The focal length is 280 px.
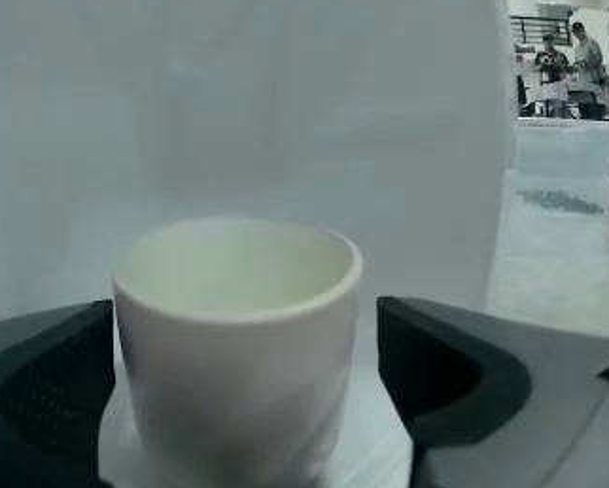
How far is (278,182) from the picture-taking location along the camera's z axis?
8.00 inches

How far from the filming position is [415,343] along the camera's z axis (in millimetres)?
96

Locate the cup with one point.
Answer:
(237,335)

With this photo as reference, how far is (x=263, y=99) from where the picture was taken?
180mm

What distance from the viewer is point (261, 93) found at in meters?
0.179

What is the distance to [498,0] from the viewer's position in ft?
0.353
